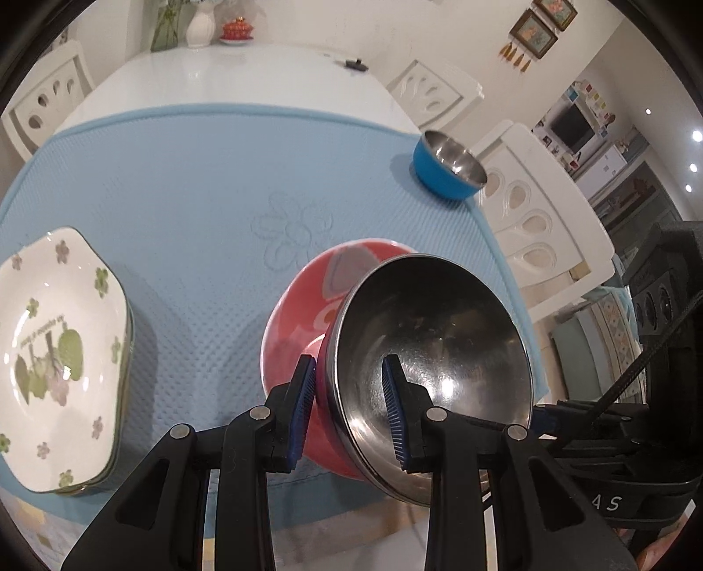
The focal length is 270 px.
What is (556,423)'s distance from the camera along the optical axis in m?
0.11

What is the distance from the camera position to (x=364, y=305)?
14.0 centimetres

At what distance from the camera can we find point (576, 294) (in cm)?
32.1

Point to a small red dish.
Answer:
[237,30]

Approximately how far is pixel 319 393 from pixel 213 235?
173 millimetres

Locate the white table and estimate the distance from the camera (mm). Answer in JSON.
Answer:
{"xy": [229, 75], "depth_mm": 370}

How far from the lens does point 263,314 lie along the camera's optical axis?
197 mm

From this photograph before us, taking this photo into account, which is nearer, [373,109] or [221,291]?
[221,291]

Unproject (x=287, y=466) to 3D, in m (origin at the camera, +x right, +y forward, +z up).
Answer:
(-0.018, 0.066, -0.052)

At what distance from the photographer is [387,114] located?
18.64 inches

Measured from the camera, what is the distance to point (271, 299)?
8.08 inches

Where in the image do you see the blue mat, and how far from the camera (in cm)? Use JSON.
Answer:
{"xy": [197, 184], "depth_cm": 22.5}

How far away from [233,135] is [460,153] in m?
0.33

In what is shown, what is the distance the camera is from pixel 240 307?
193 mm

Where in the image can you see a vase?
[199,28]

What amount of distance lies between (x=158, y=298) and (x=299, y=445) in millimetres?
165

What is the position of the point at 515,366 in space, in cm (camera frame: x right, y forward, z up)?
(10.5, 14.1, -4.7)

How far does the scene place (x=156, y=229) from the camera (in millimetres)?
190

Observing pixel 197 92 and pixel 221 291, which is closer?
pixel 221 291

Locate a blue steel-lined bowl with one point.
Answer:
[448, 167]

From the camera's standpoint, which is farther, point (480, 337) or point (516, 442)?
point (480, 337)

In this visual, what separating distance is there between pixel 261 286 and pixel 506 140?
508mm
